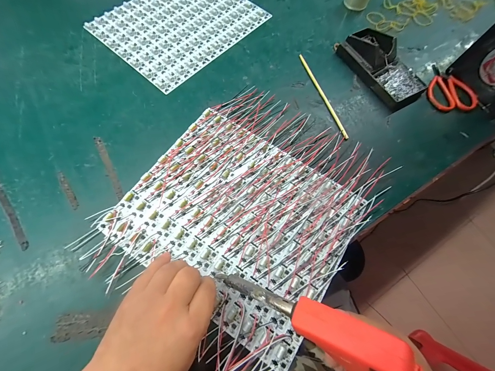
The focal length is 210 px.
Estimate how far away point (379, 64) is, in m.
0.353
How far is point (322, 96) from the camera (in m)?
0.362
